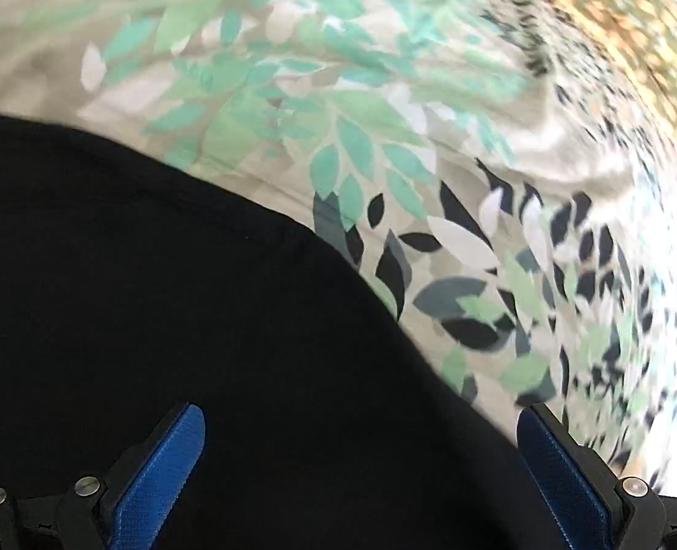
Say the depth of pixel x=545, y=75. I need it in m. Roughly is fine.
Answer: Estimated at 0.37 m.
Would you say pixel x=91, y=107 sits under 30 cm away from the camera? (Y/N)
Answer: Y
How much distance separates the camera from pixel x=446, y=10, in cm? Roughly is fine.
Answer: It's roughly 33 cm from the lens.
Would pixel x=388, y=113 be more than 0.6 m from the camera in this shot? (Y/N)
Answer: N
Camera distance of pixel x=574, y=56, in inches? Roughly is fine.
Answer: Maybe 19 in.
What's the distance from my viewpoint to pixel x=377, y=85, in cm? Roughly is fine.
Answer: The camera is 25 cm from pixel x=377, y=85.
